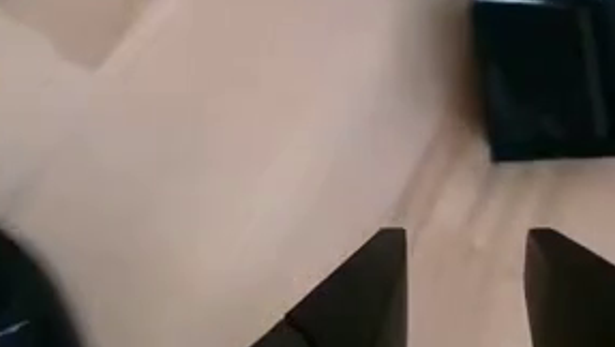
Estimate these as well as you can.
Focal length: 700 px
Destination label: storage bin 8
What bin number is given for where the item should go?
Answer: The item should go in bin 8.
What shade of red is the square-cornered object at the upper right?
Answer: Black
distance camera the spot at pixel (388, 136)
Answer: About 19.6 centimeters.
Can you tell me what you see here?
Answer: A blurry view of a pale surface with a dark square-cornered object at the upper right, a dark rounded object at the lower left, and two dark gripper fingers at the bottom.
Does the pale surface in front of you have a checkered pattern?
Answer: No
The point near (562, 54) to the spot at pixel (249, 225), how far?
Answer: About 11.0 centimeters.
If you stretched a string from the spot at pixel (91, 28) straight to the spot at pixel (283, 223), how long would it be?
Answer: About 6.9 centimeters.
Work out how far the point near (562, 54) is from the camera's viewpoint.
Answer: About 20.8 centimeters.
